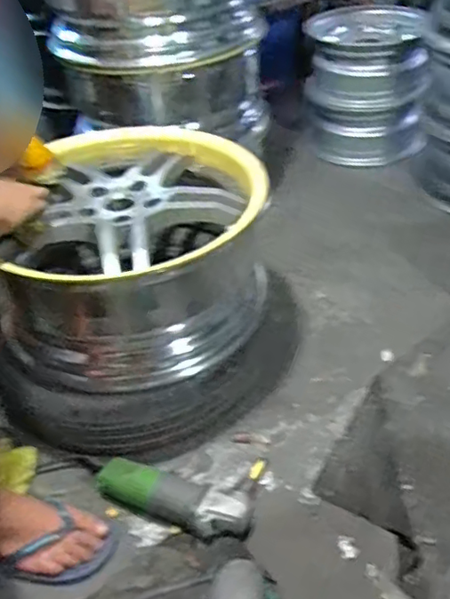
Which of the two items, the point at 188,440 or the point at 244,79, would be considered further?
the point at 244,79

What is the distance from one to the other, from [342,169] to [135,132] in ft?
2.32

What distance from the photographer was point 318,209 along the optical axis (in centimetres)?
160.7

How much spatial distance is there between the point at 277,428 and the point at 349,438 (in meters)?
0.12

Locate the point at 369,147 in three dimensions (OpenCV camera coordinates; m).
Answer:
(0.414, -0.437, 1.679)

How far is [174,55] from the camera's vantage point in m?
1.27

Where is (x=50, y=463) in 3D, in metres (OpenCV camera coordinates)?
(-0.296, 0.278, 1.037)

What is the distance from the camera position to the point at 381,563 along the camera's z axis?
2.808 feet

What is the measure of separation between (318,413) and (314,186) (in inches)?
32.37

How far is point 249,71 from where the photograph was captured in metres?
1.33

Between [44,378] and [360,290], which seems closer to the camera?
[44,378]

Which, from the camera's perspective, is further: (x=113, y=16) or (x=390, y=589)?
(x=113, y=16)

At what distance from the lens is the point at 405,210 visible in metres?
1.57

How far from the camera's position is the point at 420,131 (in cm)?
160.7

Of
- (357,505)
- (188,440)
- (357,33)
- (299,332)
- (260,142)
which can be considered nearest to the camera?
(357,505)

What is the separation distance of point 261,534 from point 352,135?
3.901 feet

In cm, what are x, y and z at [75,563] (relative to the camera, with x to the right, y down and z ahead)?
(-22.1, 39.0, 90.7)

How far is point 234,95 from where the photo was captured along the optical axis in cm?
134.5

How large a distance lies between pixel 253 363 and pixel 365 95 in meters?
0.99

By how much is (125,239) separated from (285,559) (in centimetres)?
54.8

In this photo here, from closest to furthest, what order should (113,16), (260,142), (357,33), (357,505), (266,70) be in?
(357,505), (113,16), (260,142), (357,33), (266,70)

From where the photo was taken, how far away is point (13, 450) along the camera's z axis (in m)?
1.04

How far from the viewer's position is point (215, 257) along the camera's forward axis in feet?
2.95
